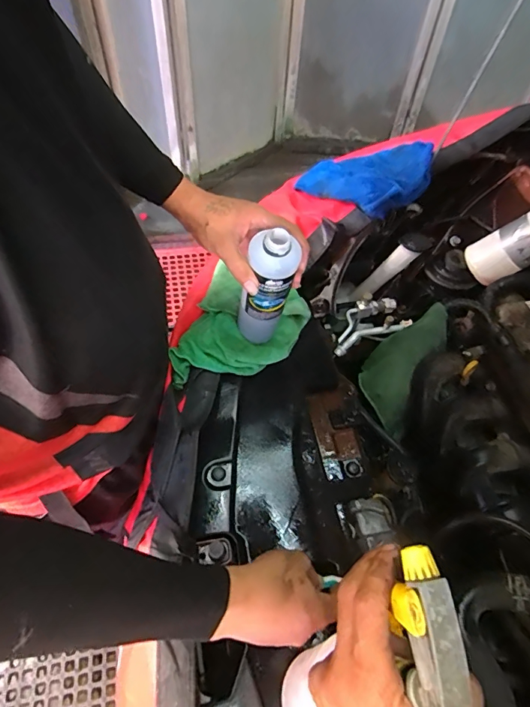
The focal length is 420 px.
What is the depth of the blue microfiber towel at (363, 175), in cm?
79.0
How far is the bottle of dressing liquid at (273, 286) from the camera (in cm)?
54.6
